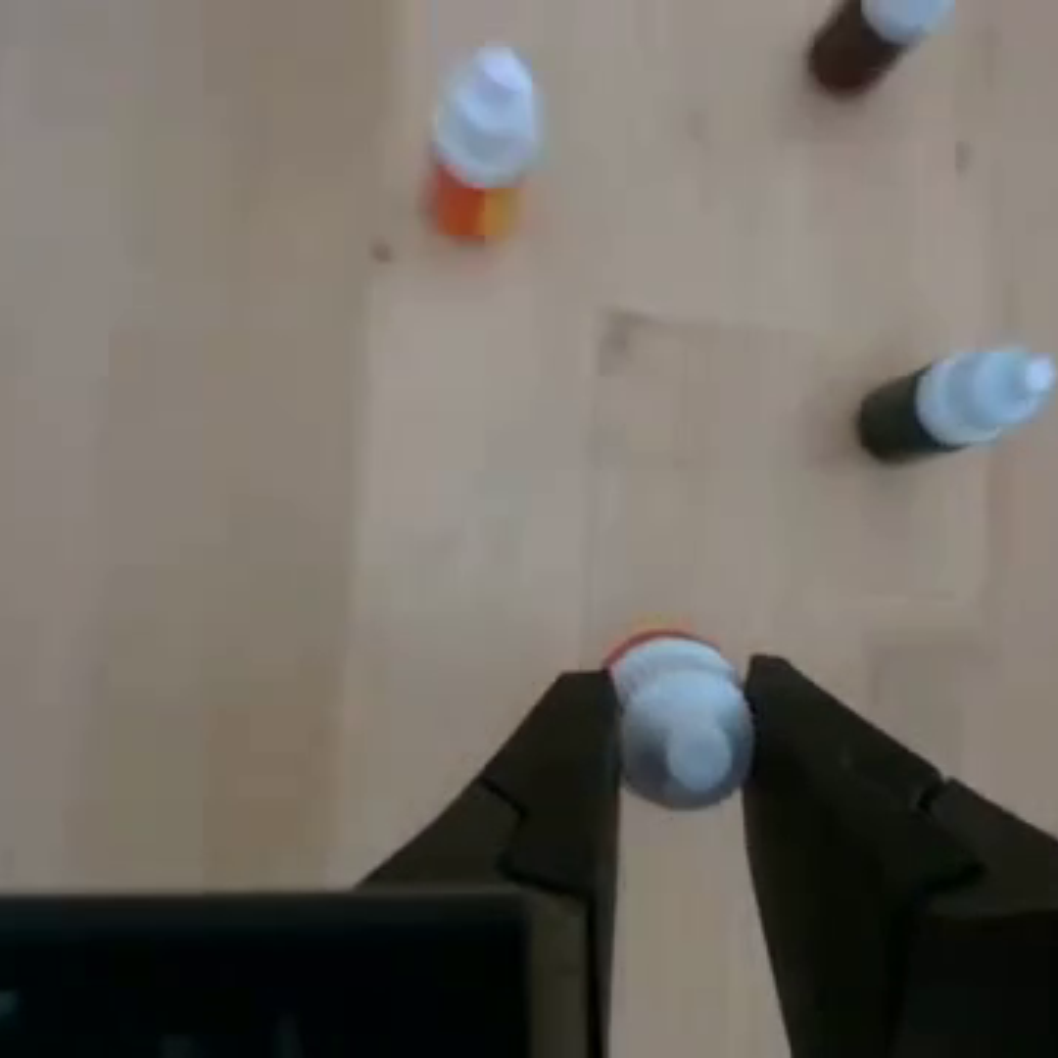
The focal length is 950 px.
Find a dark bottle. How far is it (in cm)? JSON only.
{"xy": [850, 57], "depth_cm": 19.9}
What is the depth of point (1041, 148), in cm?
21.0
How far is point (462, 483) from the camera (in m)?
0.175
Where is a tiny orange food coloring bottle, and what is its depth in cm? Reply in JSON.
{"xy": [483, 145], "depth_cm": 15.9}
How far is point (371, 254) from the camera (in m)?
0.178
